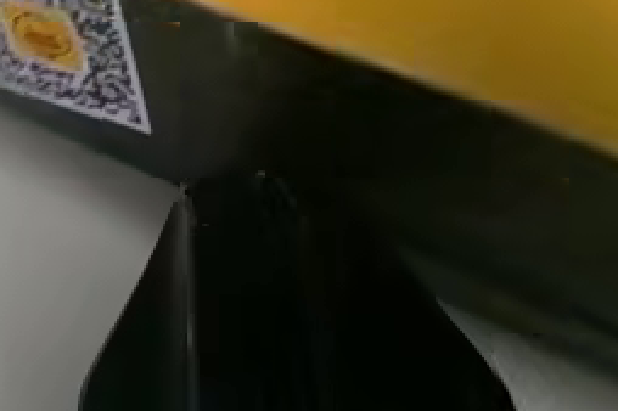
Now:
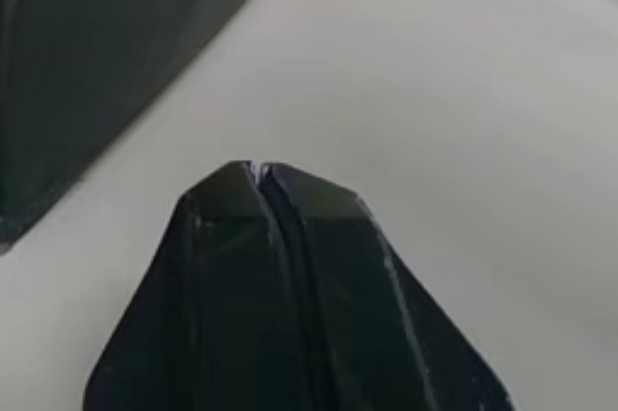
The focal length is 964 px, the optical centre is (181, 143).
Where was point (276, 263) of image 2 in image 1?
on the gripper
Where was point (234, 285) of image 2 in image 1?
on the gripper
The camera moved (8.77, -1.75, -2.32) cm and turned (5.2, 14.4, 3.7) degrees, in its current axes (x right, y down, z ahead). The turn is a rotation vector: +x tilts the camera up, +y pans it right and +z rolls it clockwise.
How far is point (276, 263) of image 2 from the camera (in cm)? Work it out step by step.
In image 1: it moves with the camera, so can't triangulate
Depth ≈ 7.3 cm
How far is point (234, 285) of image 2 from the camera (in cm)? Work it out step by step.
In image 1: it moves with the camera, so can't triangulate
Depth ≈ 7.0 cm
